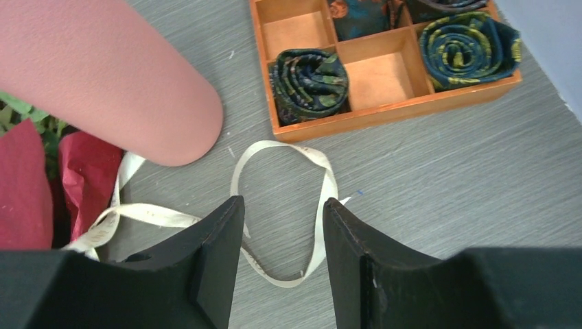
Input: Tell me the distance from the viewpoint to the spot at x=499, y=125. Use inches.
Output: 13.3 inches or so.
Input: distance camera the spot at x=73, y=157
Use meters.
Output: Roughly 0.331 meters.
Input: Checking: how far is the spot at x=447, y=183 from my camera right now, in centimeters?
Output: Approximately 33.5 centimeters.
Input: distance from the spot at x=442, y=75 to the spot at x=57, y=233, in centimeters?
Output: That's roughly 47.9 centimeters.
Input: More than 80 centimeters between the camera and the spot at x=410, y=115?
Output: Nope.
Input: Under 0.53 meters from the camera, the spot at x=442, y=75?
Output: Yep.
